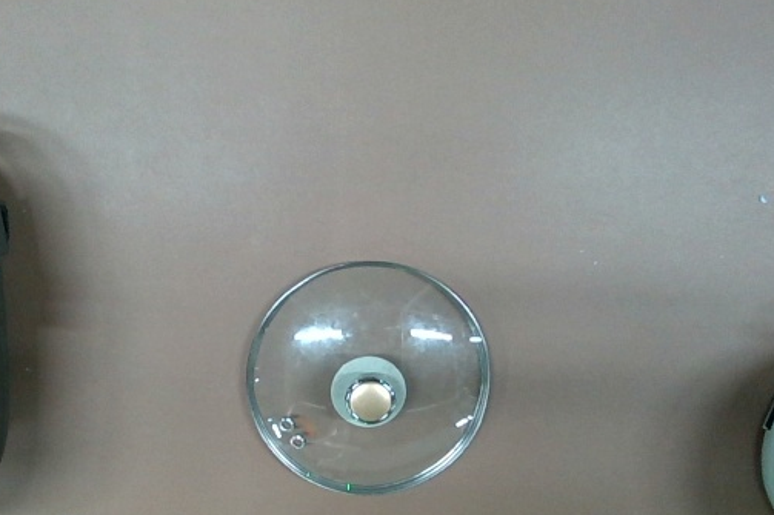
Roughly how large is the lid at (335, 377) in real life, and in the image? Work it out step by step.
Actual size ≈ 23.8 cm
Edge pixels: (248, 377), (488, 377)
Size in pixels = 488 - 248 = 240 px
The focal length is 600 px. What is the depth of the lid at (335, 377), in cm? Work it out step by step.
Distance from the camera = focal length * actual size / size in pixels = 600 * 23.8 / 240 = 59.5 cm
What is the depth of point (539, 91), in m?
0.540
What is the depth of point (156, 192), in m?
0.571
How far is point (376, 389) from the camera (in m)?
0.537
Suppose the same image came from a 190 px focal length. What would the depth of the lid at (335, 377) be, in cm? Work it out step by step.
Distance from the camera = focal length * actual size / size in pixels = 190 * 23.8 / 240 = 18.8 cm
